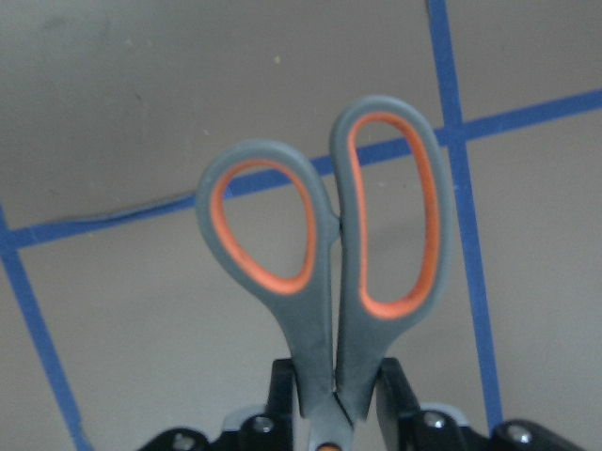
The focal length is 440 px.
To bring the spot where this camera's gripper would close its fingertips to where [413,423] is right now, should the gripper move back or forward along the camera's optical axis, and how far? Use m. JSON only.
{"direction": "back", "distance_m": 0.047}

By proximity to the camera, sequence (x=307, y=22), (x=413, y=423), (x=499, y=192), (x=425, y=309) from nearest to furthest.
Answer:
(x=413, y=423) < (x=425, y=309) < (x=307, y=22) < (x=499, y=192)

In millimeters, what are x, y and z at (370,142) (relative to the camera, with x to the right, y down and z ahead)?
(35, -45, 228)

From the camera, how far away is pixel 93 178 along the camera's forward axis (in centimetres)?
22.2

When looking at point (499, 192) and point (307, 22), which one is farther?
point (499, 192)

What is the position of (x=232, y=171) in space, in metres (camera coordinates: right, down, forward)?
(-0.027, -0.022, 0.173)

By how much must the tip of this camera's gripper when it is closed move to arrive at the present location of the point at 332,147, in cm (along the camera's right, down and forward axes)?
(0.1, -9.3, 3.2)

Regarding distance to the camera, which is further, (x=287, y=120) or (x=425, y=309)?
(x=287, y=120)

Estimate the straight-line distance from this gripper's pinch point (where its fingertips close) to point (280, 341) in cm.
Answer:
8.9

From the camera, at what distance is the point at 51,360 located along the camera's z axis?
239 mm

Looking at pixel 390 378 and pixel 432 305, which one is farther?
pixel 432 305

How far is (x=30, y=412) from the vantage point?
245mm

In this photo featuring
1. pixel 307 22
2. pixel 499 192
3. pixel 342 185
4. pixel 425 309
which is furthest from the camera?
pixel 499 192

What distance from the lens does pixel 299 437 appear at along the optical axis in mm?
179

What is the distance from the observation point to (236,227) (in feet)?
0.760

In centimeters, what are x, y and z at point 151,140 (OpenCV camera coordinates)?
(-7.6, -4.4, 22.0)

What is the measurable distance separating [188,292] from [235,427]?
8.0 centimetres

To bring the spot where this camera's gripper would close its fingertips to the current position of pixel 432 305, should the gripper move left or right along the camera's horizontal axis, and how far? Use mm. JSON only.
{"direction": "right", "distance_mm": 46}

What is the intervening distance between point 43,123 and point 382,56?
0.562 feet

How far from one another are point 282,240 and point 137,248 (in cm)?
7.6

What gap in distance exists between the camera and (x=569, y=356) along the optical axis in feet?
0.858

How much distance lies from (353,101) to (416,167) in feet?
0.157

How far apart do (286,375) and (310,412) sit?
0.059ft

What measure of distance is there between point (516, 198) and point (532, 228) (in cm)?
2.0

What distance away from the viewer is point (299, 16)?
8.37 inches

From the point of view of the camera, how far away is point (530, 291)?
0.251 metres

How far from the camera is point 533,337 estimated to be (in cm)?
25.7
